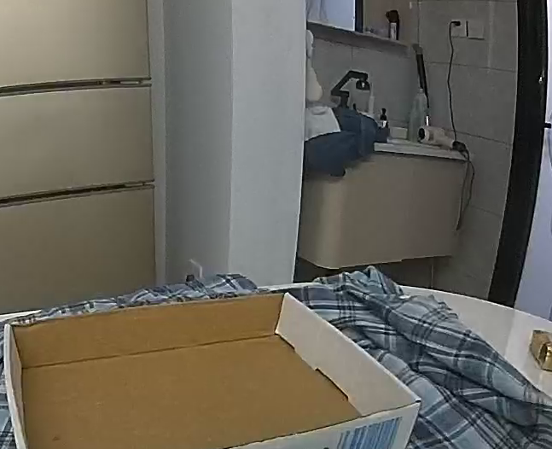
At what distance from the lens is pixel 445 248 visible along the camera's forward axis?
2.014 metres

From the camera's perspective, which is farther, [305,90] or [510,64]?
[510,64]

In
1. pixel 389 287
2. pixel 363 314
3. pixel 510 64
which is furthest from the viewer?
pixel 510 64

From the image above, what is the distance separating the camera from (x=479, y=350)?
15.38 inches

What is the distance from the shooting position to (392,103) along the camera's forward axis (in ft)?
7.427

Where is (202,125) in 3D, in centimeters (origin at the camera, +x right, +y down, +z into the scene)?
(-20.5, -29.6, 154.4)

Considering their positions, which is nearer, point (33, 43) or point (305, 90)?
point (33, 43)

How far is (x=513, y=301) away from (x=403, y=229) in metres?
0.656

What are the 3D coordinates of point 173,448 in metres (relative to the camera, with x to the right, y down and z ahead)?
(-0.059, 0.136, 0.294)

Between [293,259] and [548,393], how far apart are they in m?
1.212

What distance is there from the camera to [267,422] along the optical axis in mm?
334

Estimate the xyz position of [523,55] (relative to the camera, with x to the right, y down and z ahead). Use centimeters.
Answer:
(102.6, -71.3, 187.9)

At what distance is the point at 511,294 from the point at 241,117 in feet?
4.475

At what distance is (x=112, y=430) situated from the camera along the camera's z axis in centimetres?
30.0

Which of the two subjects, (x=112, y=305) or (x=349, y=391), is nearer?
(x=349, y=391)

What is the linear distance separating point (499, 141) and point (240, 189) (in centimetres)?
121.4

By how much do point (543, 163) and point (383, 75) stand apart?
75.3cm

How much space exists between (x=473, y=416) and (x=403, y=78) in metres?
2.117

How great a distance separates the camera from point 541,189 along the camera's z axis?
1917 millimetres

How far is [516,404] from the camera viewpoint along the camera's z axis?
1.130ft

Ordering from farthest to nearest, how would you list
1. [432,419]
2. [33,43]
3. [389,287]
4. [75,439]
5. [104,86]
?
[104,86] > [33,43] > [389,287] > [432,419] > [75,439]

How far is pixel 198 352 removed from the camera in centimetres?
41.5

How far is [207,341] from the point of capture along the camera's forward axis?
16.96 inches
